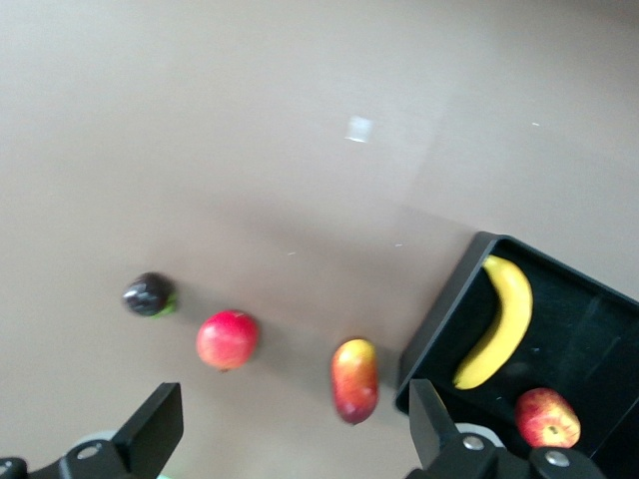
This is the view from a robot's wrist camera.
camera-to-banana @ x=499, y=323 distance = 0.485 meters
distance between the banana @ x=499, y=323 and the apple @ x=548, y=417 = 0.126 meters
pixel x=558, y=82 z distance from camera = 0.457 meters
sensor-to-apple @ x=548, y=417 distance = 0.471 meters
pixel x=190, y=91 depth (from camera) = 0.517 meters
